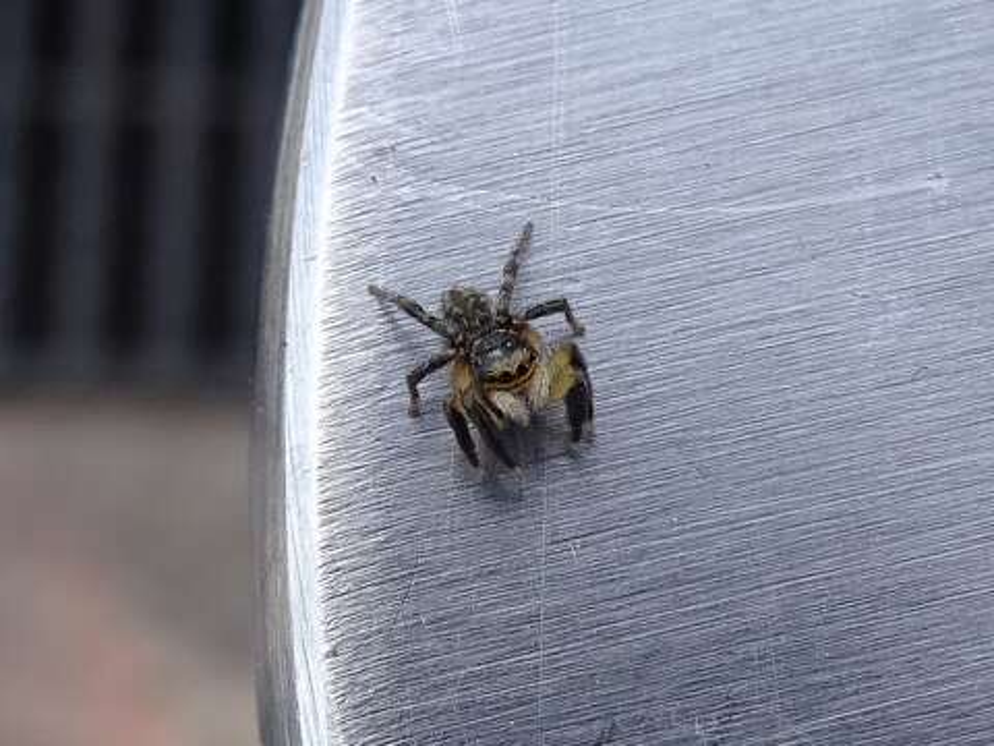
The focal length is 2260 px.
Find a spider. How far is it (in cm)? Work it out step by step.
Position in the image: (500, 361)
Endpoints: (373, 284), (574, 440)
Apparent size = √((574 - 373)² + (440 - 284)²) = 254 px
Real size ≈ 1.1 cm
Distance from the camera = focal length · real size / apparent size = 2260 · 1.1 / 254 = 9.8 cm
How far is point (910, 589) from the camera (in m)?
0.090
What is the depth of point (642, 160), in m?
0.094
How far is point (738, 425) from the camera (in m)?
0.092
